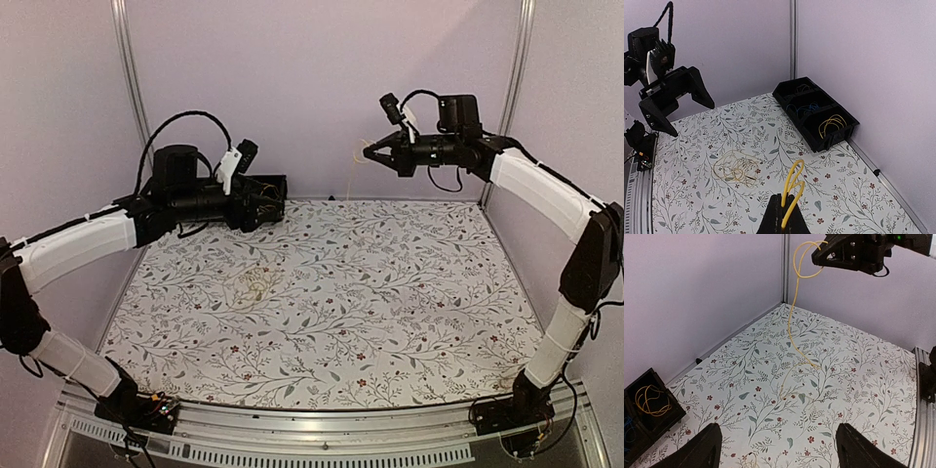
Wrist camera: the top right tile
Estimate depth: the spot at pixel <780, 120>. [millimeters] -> ~661 millimeters
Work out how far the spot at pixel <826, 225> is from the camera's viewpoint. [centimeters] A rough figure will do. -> ~35 centimeters
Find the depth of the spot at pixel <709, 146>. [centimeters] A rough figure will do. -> ~57 centimeters
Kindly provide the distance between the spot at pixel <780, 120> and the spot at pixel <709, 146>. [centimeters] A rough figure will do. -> ~29 centimeters
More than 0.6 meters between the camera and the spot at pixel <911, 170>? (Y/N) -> N
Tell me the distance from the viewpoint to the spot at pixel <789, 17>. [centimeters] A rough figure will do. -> ~68 centimeters
